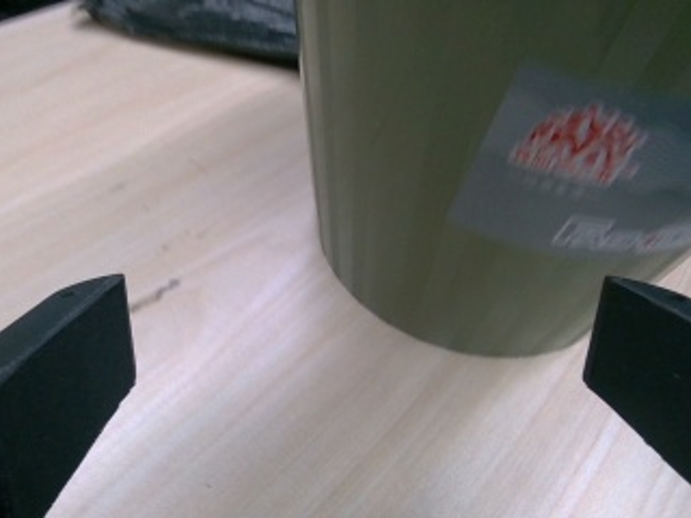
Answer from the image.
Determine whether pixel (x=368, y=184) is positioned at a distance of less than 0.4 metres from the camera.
yes
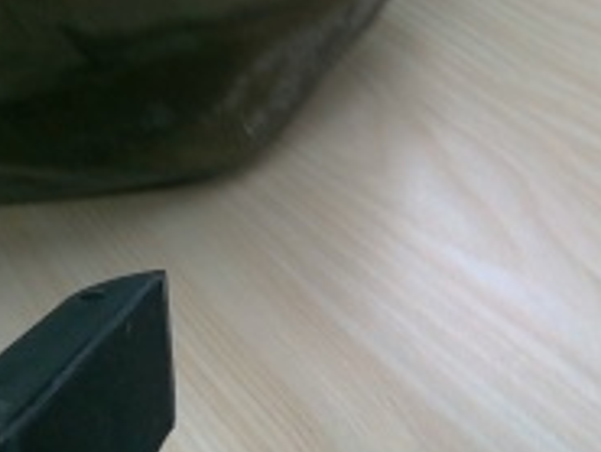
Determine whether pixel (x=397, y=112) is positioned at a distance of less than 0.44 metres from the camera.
yes
